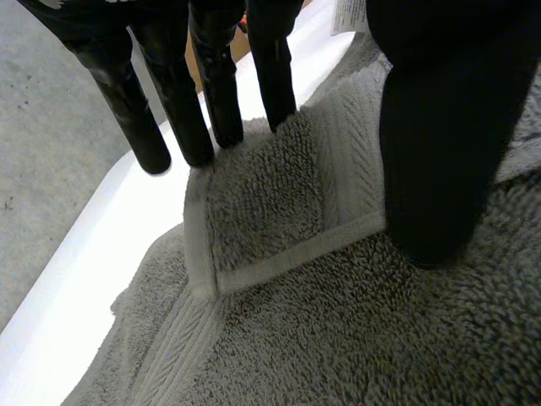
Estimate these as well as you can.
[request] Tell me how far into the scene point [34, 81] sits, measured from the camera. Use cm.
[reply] 72.2 cm, roughly.
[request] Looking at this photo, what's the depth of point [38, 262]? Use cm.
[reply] It's about 58.0 cm away.
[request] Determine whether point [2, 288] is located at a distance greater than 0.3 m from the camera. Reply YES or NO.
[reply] YES.
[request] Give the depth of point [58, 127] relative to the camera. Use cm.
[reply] Roughly 73.4 cm from the viewpoint.
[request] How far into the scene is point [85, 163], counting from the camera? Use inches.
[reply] Maybe 29.5 in.
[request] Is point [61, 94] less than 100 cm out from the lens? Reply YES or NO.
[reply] YES.
